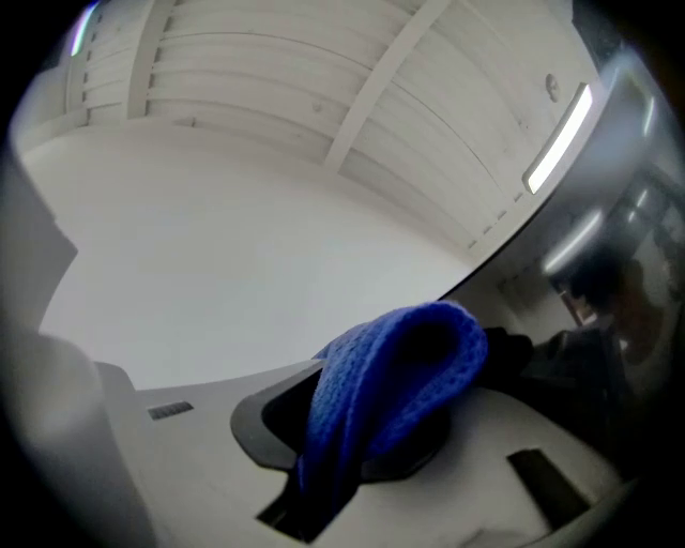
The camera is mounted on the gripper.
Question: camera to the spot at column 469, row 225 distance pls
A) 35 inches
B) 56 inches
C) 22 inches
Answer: B)

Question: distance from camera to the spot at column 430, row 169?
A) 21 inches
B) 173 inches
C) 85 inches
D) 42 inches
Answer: D)

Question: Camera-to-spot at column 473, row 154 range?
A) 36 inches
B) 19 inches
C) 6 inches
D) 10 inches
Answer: A)

